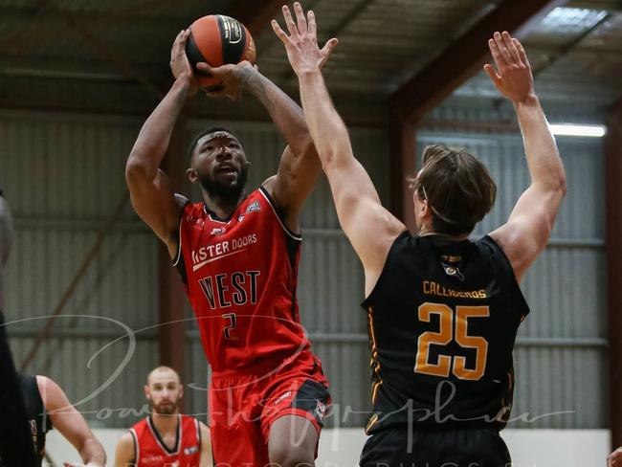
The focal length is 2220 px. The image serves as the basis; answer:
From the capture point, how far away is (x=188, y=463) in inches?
822

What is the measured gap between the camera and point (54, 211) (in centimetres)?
3437

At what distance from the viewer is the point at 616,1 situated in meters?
33.3

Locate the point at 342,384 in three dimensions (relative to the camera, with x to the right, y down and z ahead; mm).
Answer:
(507, 2457, 36210)

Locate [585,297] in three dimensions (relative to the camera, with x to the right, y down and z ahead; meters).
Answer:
(4.75, 1.10, 38.50)

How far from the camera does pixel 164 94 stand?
3455 cm

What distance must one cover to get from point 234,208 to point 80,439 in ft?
8.17

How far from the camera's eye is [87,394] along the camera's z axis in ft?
113

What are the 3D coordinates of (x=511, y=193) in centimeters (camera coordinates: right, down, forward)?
(343, -68, 3799)

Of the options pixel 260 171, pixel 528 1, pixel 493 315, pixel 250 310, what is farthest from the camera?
pixel 260 171

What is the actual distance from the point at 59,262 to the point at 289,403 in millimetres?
22814

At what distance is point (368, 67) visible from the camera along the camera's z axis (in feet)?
121

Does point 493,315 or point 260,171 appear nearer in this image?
point 493,315

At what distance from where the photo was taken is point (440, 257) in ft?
24.8

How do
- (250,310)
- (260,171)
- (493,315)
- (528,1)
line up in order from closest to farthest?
(493,315) < (250,310) < (528,1) < (260,171)

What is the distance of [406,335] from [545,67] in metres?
30.1

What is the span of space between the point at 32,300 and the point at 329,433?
16.3 feet

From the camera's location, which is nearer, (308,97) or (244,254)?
(308,97)

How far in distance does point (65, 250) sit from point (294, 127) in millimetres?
22668

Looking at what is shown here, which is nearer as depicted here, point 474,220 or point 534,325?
point 474,220

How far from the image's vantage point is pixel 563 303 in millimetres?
38228

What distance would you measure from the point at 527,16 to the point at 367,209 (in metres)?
23.3

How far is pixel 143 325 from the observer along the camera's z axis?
114 feet
